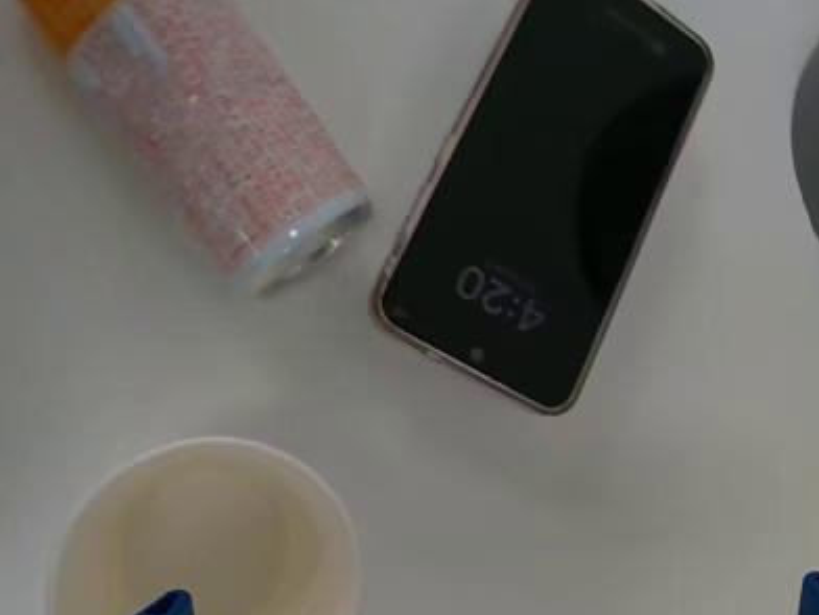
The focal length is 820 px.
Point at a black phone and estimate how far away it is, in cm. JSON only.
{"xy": [527, 233], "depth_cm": 28.2}
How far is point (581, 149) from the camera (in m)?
0.29
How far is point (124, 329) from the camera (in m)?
0.27
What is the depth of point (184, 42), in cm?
23.3
